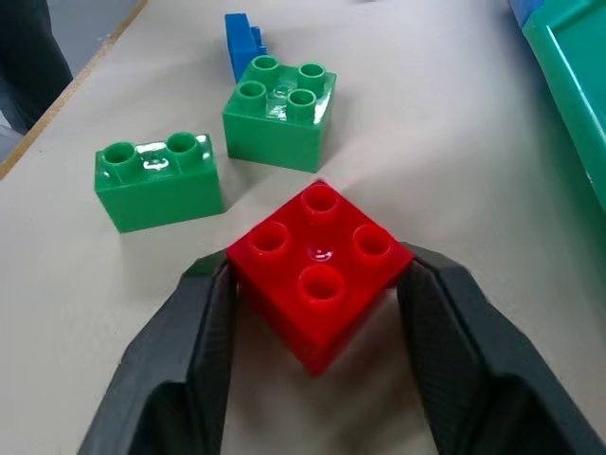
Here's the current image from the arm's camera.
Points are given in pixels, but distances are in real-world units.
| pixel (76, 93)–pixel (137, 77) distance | 2.5 cm |
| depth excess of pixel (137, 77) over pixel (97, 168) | 5.6 cm |
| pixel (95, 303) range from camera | 9.8 cm |
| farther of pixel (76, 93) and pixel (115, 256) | Pixel (76, 93) |
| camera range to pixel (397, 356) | 9.2 cm |
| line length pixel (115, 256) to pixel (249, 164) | 5.2 cm |
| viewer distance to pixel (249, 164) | 13.0 cm |
